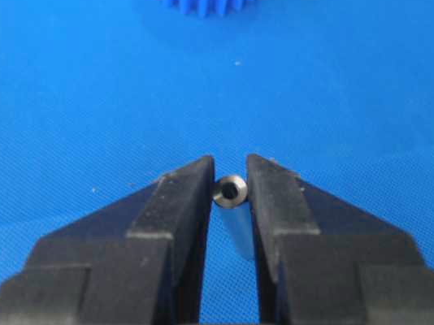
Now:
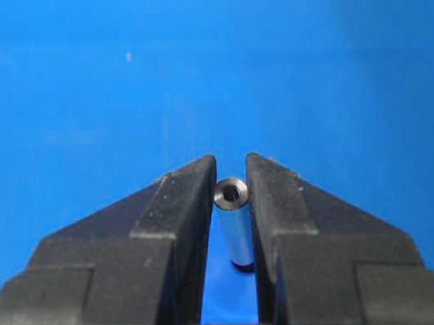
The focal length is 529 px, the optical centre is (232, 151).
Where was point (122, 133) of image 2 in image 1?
out of view
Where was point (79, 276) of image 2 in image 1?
on the gripper
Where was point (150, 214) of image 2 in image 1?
on the gripper
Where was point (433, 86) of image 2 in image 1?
out of view
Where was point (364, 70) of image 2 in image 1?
out of view
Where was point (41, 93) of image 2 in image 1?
out of view
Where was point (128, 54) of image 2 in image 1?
out of view
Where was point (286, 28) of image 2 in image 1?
out of view
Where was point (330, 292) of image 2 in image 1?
on the gripper
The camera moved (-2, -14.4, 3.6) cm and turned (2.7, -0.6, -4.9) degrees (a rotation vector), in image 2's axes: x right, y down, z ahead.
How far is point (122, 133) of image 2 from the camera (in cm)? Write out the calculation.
In image 1: out of view, so can't triangulate
Estimated depth ≈ 25.8 cm
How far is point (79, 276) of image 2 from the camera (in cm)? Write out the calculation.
In image 1: it moves with the camera, so can't triangulate
Estimated depth ≈ 7.3 cm
